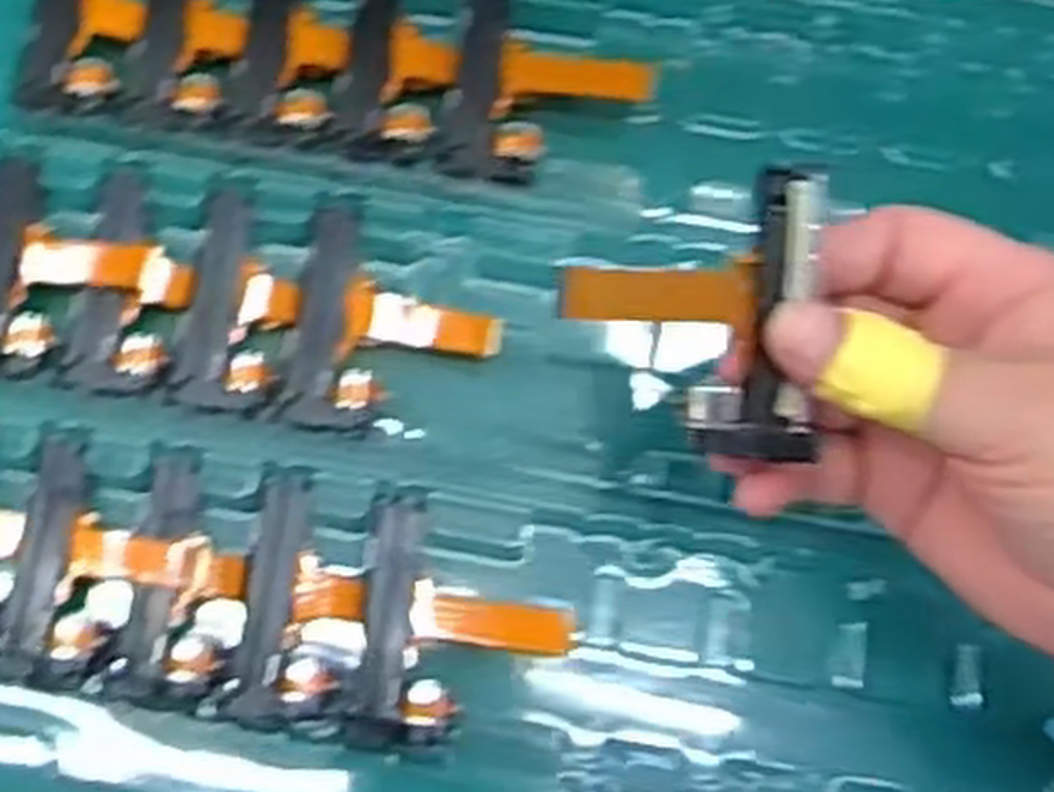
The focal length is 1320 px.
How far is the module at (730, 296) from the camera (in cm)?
30.4
